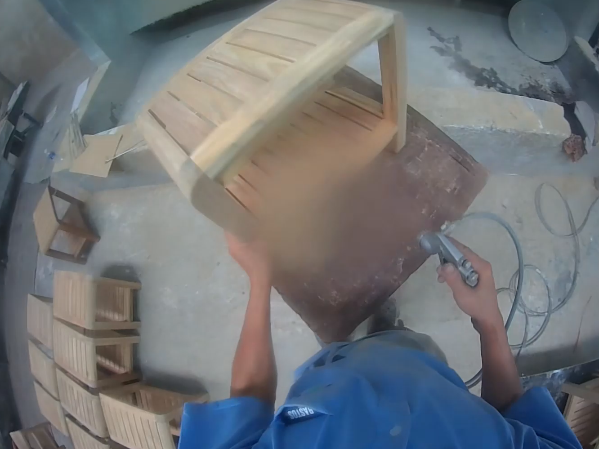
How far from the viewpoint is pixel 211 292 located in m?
1.479

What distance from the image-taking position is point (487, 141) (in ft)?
3.376

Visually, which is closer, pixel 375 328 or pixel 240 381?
pixel 240 381

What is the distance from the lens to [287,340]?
4.530 feet

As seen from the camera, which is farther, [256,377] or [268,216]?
[268,216]

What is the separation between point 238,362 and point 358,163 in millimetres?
555

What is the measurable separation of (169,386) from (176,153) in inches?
68.87

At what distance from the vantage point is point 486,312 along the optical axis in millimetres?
308

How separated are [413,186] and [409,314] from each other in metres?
0.791

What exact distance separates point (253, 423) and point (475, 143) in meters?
1.326

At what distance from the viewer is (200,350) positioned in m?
1.428

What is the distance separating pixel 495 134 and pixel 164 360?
224.2cm

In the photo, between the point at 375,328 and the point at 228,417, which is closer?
the point at 228,417

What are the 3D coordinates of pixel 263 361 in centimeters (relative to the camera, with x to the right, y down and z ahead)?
(-6.1, 22.4, 41.1)

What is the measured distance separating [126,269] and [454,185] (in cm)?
199.3

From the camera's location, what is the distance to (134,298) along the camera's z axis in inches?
61.83

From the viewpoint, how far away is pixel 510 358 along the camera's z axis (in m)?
0.278

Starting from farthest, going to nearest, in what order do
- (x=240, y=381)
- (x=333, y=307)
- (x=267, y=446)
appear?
1. (x=333, y=307)
2. (x=240, y=381)
3. (x=267, y=446)

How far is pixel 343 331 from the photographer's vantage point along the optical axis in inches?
28.42

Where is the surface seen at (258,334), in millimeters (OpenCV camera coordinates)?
(-70, 185, 437)

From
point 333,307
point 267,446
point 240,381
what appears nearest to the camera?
point 267,446

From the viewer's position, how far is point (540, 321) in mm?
1029

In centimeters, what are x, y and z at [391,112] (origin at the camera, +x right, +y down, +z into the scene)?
(22.9, -28.0, 62.4)
